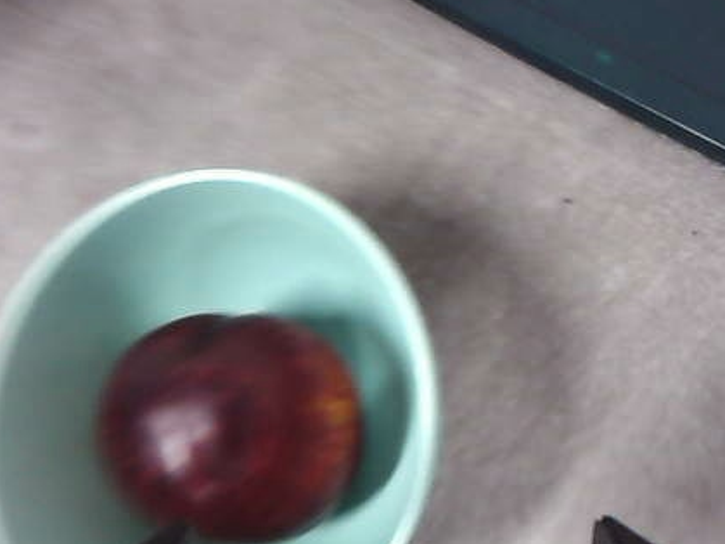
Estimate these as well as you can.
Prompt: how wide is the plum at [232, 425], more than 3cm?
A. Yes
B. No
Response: A. Yes

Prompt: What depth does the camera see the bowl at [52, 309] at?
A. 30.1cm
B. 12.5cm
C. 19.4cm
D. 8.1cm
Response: C. 19.4cm

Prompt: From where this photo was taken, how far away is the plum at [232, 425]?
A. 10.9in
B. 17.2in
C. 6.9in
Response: C. 6.9in

